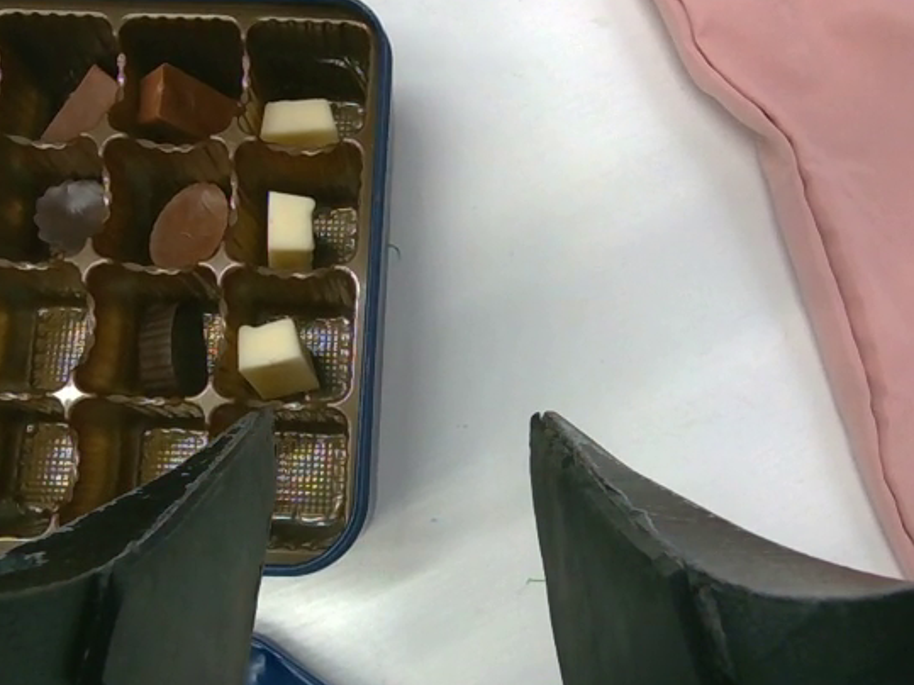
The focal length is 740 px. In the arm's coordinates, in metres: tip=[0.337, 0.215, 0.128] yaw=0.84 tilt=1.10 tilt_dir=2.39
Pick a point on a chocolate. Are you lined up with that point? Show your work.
Chocolate: pixel (180, 104)
Spot straight below the gripper: (395, 459)
Offset right in the image ~ -0.076 m
Offset up in the image ~ 0.120 m
Image right, in the arm's axes = (cos(yaw), sin(yaw)) = (cos(0.84), sin(0.84)) = (0.667, 0.745)
Image up, in the arm's axes = (-sin(yaw), cos(yaw)) = (-0.745, 0.667)
Move = offset right * image right + offset up * image up = -0.076 * (0.667, 0.745) + 0.120 * (-0.745, 0.667) = (-0.140, 0.023) m
Goal = tip + move = (0.337, 0.215) + (-0.140, 0.023) = (0.197, 0.238) m
Distance to move = sqrt((-0.140)**2 + 0.023**2) = 0.142 m
Lined up (within 0.02 m)? 0.142 >= 0.02, so no
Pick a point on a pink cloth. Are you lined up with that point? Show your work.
Pink cloth: pixel (913, 56)
Spot straight below the gripper: (395, 459)
Offset right in the image ~ 0.191 m
Offset up in the image ~ 0.146 m
Image right, in the arm's axes = (cos(yaw), sin(yaw)) = (cos(0.84), sin(0.84)) = (0.667, 0.745)
Image up, in the arm's axes = (-sin(yaw), cos(yaw)) = (-0.745, 0.667)
Move = offset right * image right + offset up * image up = 0.191 * (0.667, 0.745) + 0.146 * (-0.745, 0.667) = (0.019, 0.240) m
Goal = tip + move = (0.337, 0.215) + (0.019, 0.240) = (0.356, 0.455) m
Distance to move = sqrt(0.019**2 + 0.240**2) = 0.241 m
Lined up (within 0.02 m)? 0.241 >= 0.02, so no
